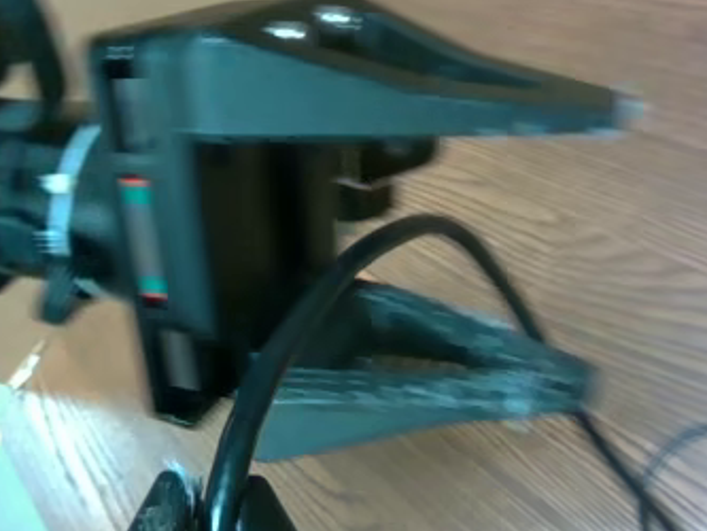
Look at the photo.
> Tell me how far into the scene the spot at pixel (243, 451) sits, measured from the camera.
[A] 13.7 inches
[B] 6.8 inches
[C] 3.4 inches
C
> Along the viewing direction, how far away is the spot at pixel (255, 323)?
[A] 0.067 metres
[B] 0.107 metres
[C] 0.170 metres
C
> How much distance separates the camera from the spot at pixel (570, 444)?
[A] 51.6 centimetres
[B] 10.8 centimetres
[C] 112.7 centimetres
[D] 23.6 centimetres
A
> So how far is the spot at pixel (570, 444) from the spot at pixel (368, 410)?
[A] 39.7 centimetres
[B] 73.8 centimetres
A
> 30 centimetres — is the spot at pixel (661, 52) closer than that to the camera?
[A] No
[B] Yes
A
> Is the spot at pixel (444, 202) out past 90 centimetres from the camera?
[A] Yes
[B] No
B
